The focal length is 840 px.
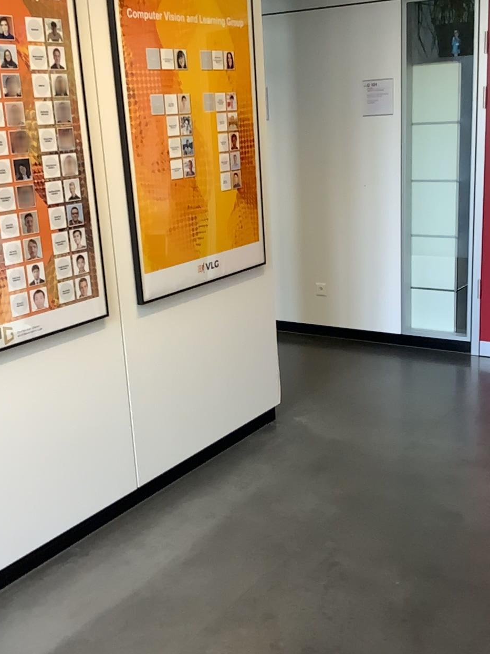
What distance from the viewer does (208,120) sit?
3.65m

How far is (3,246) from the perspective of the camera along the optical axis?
2.78 meters

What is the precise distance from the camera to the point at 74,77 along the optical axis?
118 inches

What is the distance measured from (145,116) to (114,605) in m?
1.82

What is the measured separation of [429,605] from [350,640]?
32cm

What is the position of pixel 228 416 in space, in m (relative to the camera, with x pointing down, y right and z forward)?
(0.43, -0.08, 4.04)

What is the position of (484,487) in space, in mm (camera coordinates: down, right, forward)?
(673, 1008, 3495)

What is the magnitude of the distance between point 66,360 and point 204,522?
0.85m

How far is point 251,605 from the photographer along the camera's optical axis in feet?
9.05

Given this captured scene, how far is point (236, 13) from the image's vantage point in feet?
12.2

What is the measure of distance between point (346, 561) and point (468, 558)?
17.1 inches

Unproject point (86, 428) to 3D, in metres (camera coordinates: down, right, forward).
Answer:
(0.39, -0.61, 3.24)

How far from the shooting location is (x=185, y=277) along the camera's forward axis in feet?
11.9

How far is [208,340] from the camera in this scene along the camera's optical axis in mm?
3854

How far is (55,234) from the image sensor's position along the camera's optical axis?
298cm

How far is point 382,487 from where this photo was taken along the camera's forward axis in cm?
355
